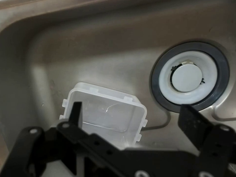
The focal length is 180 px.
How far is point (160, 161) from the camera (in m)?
0.09
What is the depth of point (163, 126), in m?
0.49
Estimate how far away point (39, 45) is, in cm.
41.8
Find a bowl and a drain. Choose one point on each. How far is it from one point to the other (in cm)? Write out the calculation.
Bowl: pixel (109, 110), depth ≈ 47.5 cm
Drain: pixel (187, 77), depth ≈ 46.4 cm
Difference in the image plane ≈ 21.7 cm
Depth difference = 47.5 - 46.4 = 1.1 cm
Total distance = sqrt(difference in the image plane^2 + depth difference^2) = sqrt(21.7^2 + 1.1^2) = 21.7 cm
